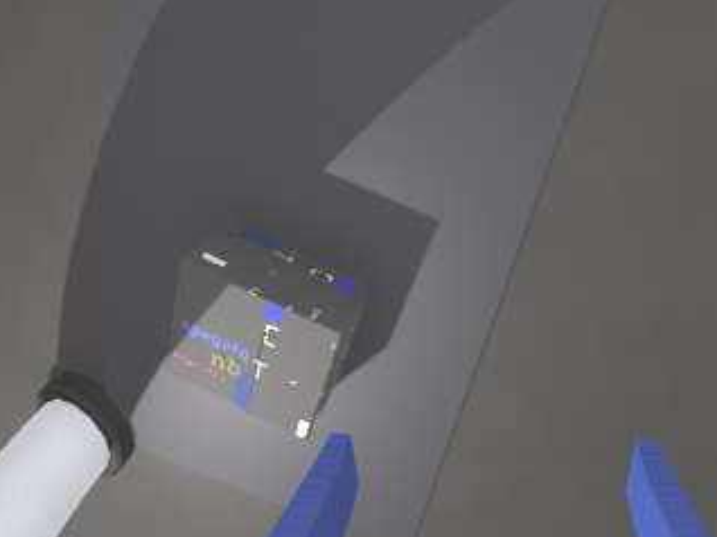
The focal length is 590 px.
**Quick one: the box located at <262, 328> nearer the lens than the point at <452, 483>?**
Yes

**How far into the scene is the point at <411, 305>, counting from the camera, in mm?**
The point at <411, 305> sits about 316 mm away.

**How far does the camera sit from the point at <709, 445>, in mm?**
Its depth is about 302 mm.

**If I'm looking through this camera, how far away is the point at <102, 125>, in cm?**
The camera is 32.7 cm from the point at <102, 125>.

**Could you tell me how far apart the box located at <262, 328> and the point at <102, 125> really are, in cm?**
About 16.2 cm.

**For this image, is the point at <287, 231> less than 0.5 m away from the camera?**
Yes

